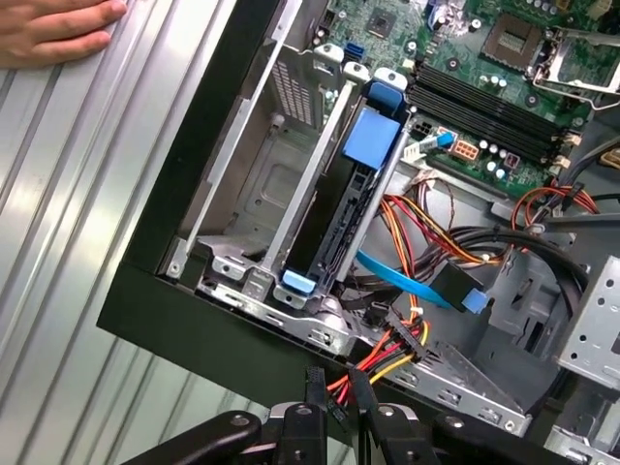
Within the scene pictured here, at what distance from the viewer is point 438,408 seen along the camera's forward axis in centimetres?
18.3

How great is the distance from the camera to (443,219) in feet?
1.14

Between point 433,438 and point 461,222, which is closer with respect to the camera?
point 433,438

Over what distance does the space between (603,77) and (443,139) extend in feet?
0.56

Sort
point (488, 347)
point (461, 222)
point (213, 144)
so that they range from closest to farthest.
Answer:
point (213, 144)
point (488, 347)
point (461, 222)

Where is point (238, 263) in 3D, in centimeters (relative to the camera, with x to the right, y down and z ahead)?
(-3.8, 1.4, 20.5)

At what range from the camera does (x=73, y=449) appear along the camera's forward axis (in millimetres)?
369

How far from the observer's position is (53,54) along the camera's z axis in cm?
34.0

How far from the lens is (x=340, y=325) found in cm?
20.1

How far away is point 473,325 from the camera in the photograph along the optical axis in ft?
1.15

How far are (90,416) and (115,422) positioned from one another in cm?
2.6

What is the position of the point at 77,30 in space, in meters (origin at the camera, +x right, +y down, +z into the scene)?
(-0.207, -0.185, 0.337)

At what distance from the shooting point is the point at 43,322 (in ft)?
1.20

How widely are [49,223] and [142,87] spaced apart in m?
0.16

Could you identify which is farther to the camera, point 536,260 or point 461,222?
point 461,222

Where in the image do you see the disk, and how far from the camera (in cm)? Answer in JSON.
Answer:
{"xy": [355, 189], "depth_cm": 20.4}

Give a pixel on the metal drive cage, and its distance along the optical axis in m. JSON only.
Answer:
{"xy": [270, 207], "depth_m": 0.355}

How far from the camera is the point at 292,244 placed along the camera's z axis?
0.20 metres

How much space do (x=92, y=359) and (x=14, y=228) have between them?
5.79 inches
